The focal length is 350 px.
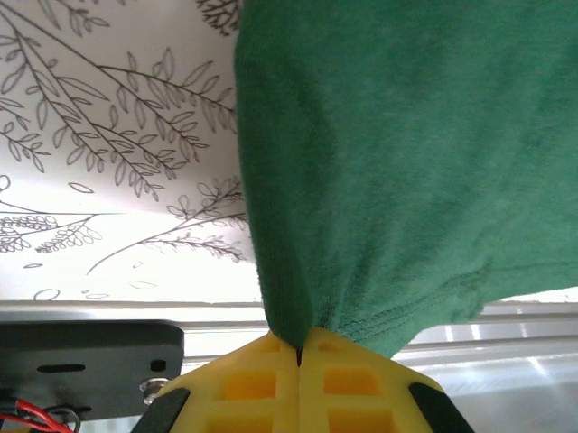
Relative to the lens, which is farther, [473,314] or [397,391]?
[473,314]

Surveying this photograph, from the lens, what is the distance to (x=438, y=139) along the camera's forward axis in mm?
104

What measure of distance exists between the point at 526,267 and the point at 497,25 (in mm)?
123

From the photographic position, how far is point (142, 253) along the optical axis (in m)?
0.114

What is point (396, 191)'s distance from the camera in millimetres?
112

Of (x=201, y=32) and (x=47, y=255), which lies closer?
(x=201, y=32)

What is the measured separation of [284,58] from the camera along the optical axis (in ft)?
0.260

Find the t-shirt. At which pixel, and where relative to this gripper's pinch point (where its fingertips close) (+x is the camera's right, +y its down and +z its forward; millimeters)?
(406, 162), offset (33, -51, 13)

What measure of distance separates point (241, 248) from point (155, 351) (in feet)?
0.204

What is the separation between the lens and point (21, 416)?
0.154m

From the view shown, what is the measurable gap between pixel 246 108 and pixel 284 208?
0.031 m

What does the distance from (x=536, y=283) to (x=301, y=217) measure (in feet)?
0.462

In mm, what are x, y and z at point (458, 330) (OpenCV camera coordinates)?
(98, 67, 206)

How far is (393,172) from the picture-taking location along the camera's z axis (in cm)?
10.8

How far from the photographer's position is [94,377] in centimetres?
14.7

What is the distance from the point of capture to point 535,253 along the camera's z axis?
16.0 centimetres

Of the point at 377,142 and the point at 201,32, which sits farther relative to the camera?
the point at 377,142

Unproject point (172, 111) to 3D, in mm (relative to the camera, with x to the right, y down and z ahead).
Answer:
(-29, -26, 85)
